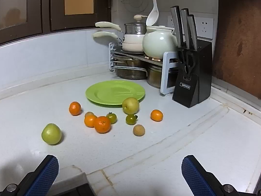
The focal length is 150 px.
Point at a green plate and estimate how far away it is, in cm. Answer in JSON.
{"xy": [108, 92], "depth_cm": 58.6}
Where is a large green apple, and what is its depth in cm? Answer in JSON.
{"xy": [51, 133], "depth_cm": 31.8}
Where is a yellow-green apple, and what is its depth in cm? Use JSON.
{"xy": [131, 105], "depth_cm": 42.9}
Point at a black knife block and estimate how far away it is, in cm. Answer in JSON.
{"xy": [192, 84], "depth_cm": 45.3}
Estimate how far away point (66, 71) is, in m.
0.723
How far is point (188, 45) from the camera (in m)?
0.396
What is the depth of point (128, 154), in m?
0.314
